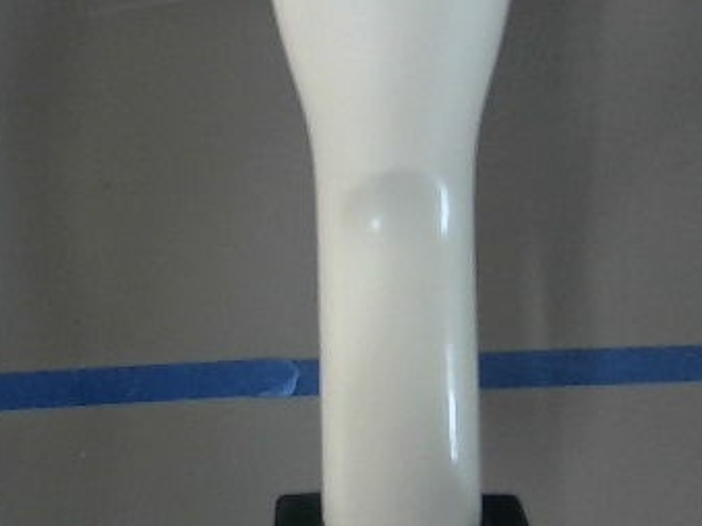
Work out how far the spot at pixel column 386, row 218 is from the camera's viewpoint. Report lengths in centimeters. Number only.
13.6
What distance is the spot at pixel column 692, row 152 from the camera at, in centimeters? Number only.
21.6
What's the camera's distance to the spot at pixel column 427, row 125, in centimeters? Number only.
13.5
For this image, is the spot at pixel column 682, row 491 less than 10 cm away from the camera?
no
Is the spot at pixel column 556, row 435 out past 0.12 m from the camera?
yes
